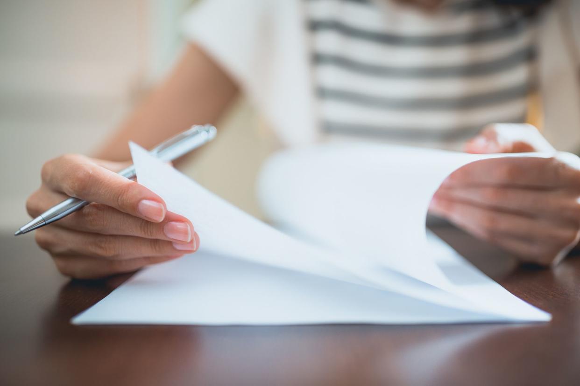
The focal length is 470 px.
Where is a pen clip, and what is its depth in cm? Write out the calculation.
Position in the image: (179, 138)
Endpoints: (150, 152), (212, 126)
Size in pixels = √((212 − 150)² + (152 − 126)²) = 67 px
Real size ≈ 3.6 cm
Depth = focal length × real size ÷ size in pixels = 470 × 3.6 ÷ 67 = 25.3 cm
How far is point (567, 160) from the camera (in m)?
0.253
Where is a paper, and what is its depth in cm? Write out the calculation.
Position in the image: (306, 269)
Endpoints: (76, 318), (546, 314)
Size in pixels = √((546 − 76)² + (318 − 314)²) = 470 px
Real size ≈ 21.7 cm
Depth = focal length × real size ÷ size in pixels = 470 × 21.7 ÷ 470 = 21.7 cm
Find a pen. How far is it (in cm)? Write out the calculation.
Position in the image: (160, 152)
Endpoints: (16, 235), (214, 127)
Size in pixels = √((214 − 16)² + (235 − 127)²) = 226 px
Real size ≈ 12.0 cm
Depth = focal length × real size ÷ size in pixels = 470 × 12.0 ÷ 226 = 25.0 cm
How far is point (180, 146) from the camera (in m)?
0.254
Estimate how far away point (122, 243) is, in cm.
22.6
